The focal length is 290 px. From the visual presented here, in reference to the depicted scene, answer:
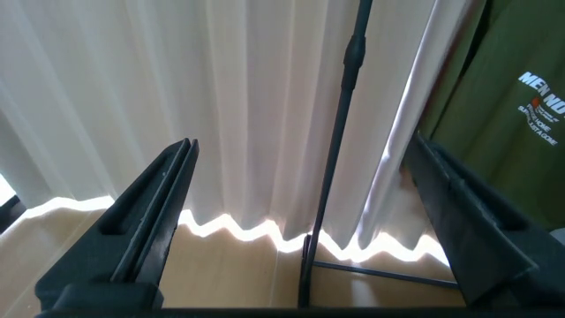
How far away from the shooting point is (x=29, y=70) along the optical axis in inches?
33.53

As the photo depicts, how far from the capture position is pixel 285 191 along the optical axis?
1.045 m

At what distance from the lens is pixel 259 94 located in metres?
0.781

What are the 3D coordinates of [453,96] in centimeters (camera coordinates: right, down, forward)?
(39.1, -13.8, 63.8)

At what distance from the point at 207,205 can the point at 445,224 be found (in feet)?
3.657

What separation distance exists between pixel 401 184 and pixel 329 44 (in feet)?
1.622

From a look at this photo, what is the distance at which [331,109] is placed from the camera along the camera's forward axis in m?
0.796

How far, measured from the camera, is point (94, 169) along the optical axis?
1109 mm

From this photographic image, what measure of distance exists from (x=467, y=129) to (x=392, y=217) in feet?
1.608

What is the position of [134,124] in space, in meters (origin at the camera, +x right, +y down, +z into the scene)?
(-0.461, -0.111, 0.924)

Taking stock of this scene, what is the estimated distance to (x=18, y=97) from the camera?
927 mm

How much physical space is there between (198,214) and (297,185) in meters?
0.472

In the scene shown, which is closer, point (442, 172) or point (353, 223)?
point (442, 172)

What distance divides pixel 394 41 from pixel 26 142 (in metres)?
1.287

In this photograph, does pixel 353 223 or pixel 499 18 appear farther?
pixel 353 223

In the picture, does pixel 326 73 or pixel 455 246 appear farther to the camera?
pixel 326 73

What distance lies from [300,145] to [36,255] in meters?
1.137

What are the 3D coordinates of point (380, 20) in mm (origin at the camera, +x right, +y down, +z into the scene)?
(227, -308, 639)

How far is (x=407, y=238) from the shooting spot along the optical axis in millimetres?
1067

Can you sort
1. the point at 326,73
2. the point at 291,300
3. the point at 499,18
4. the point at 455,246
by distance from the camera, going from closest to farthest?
the point at 455,246
the point at 499,18
the point at 326,73
the point at 291,300

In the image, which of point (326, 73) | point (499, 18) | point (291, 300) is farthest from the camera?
point (291, 300)

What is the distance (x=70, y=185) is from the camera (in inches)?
47.89

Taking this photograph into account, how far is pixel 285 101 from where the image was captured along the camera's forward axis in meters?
0.830
